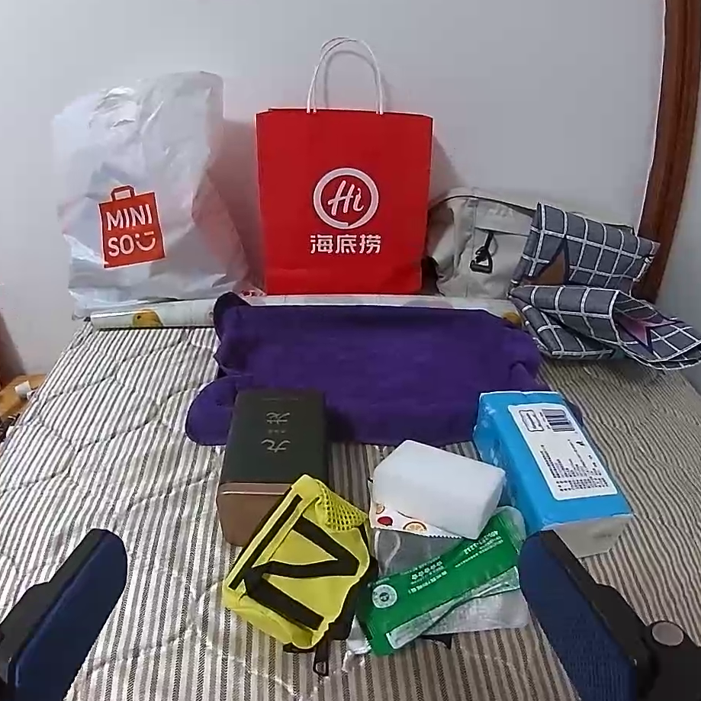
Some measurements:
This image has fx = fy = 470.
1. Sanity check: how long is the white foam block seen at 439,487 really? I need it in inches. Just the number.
3.3
